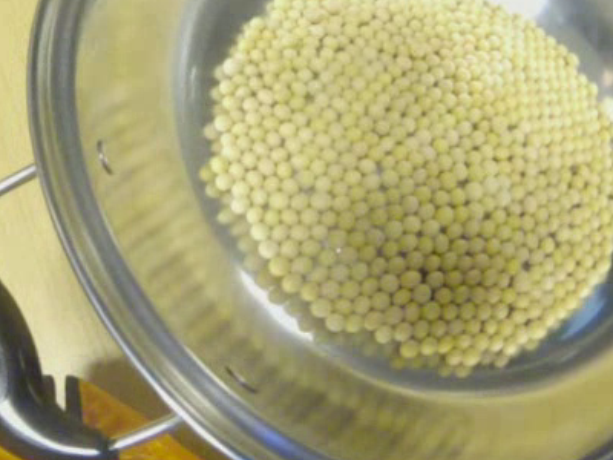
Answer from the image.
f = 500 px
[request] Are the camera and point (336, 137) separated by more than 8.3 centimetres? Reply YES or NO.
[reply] YES.
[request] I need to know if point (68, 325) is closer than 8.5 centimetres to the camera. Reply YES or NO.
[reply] NO.
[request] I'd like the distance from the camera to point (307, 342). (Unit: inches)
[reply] ~6.7 inches.
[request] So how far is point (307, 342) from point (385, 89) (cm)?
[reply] ~11.6 centimetres.
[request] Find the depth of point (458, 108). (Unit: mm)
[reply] ~202 millimetres.
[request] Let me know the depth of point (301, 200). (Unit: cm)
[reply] ~18.7 centimetres.
